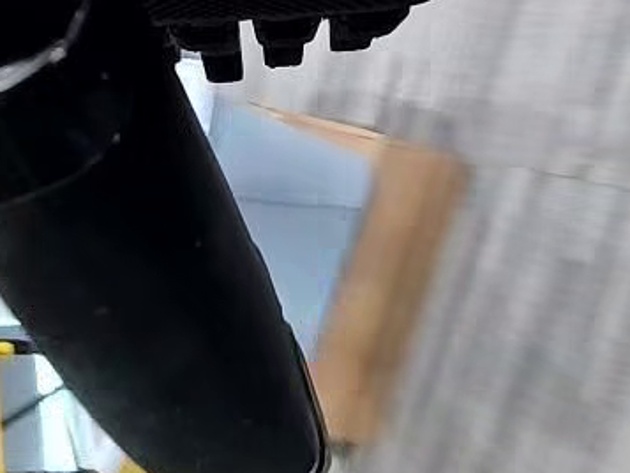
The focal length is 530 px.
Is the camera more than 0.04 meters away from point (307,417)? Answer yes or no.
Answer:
Yes
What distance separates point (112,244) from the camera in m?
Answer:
0.061
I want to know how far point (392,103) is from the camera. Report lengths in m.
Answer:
1.112
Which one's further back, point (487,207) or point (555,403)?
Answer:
point (487,207)
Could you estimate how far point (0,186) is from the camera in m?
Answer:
0.054
